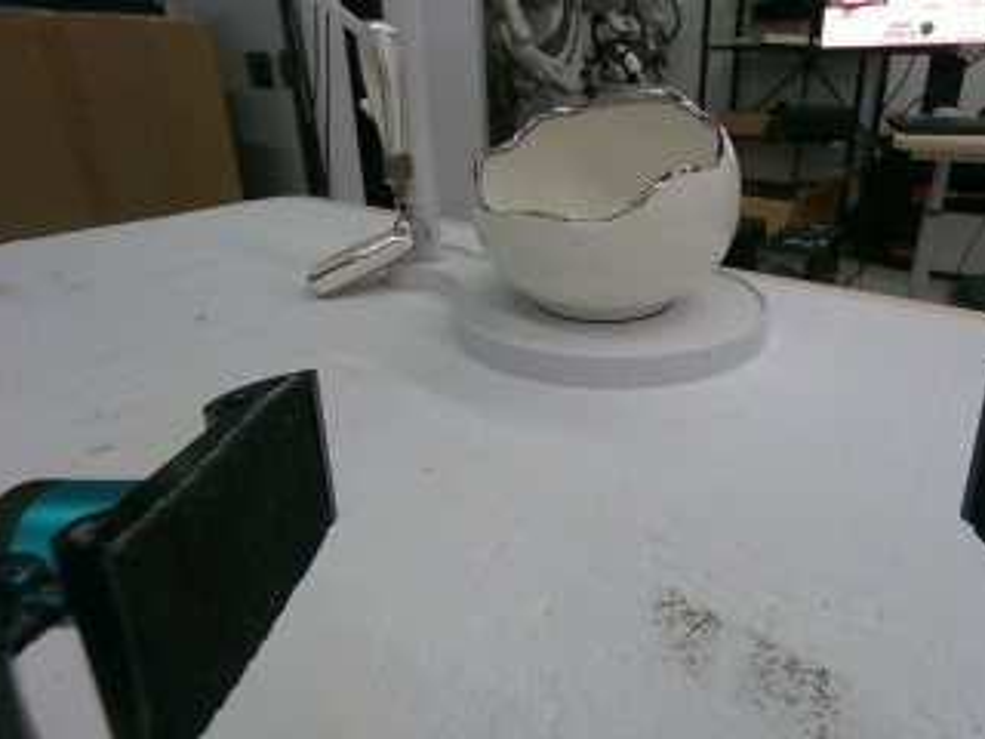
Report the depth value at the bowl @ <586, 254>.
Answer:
Approximately 293 millimetres
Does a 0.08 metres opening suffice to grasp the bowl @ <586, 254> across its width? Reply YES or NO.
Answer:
NO
